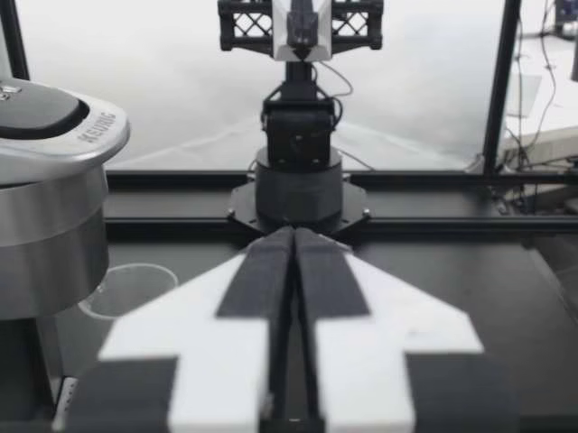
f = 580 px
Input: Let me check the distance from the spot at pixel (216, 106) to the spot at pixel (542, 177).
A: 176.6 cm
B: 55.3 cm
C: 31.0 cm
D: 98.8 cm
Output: B: 55.3 cm
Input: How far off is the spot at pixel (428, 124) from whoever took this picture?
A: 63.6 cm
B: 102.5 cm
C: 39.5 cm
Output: B: 102.5 cm
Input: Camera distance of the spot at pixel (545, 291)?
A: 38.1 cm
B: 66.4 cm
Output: B: 66.4 cm
